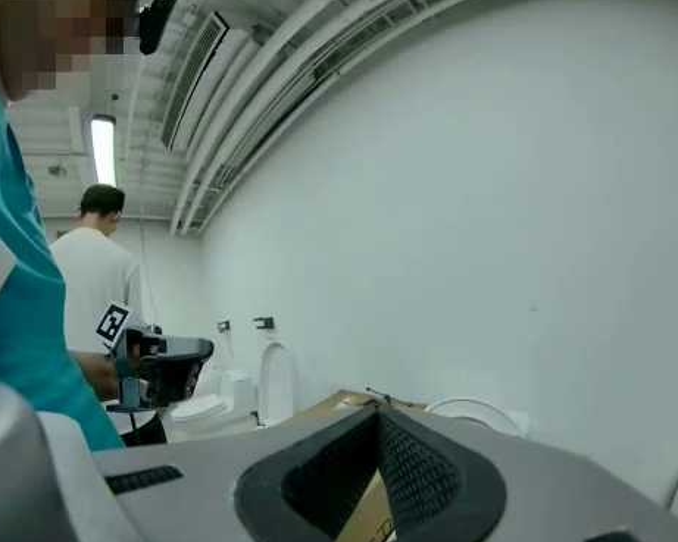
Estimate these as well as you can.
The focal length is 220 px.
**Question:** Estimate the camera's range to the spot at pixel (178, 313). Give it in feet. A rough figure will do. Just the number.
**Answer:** 10

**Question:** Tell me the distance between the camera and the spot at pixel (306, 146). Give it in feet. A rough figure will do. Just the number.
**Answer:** 5

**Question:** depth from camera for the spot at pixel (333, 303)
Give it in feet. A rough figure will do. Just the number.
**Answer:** 4

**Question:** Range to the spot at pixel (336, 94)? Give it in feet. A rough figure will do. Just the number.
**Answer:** 4

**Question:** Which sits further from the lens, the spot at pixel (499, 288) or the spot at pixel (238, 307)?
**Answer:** spot at pixel (238, 307)

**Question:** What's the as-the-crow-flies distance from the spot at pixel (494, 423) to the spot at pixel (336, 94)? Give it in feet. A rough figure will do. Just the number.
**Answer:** 6

